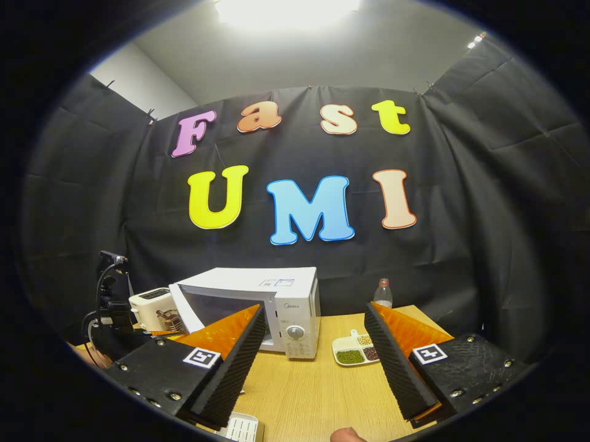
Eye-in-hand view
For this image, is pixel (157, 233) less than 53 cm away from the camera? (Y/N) N
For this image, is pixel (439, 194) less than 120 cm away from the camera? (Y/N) Y
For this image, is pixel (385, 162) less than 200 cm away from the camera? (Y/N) Y
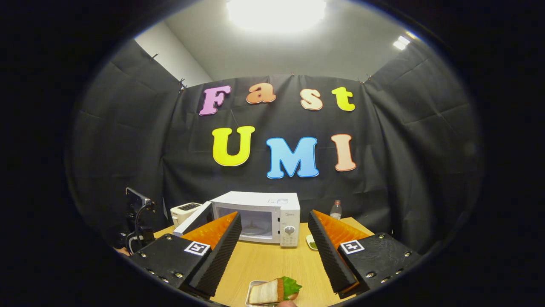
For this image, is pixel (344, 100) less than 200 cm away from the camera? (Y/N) Y
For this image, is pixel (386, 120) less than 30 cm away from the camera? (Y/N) N
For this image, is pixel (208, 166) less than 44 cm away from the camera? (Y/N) N
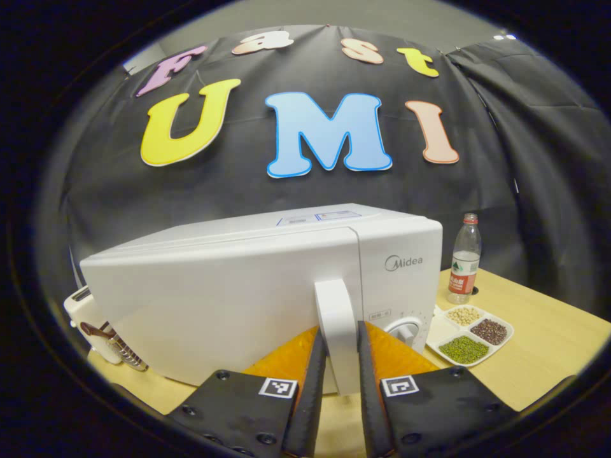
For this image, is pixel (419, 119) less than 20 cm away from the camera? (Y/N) N
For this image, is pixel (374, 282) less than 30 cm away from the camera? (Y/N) Y
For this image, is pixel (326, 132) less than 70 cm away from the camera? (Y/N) Y
